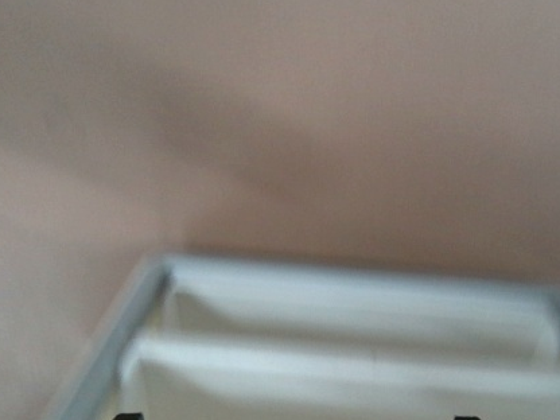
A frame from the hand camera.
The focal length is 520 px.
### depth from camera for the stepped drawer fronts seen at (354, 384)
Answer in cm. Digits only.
27.7

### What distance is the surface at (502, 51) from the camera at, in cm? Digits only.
27.3

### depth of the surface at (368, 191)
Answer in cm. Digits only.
32.3

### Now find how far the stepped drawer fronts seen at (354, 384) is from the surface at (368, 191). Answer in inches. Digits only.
4.6

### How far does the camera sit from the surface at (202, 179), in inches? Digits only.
13.4

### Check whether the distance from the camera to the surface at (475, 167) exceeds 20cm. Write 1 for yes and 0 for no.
1

